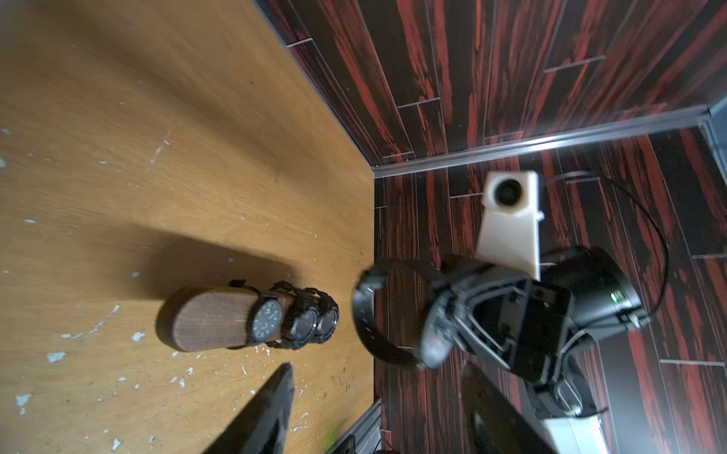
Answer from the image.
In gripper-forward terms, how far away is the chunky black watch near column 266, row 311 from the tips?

The chunky black watch near column 266, row 311 is 13.5 centimeters ahead.

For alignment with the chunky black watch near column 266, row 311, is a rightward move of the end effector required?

No.

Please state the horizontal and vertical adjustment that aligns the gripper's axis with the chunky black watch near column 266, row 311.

The gripper should go 10.8 centimeters left and 9.9 centimeters down.

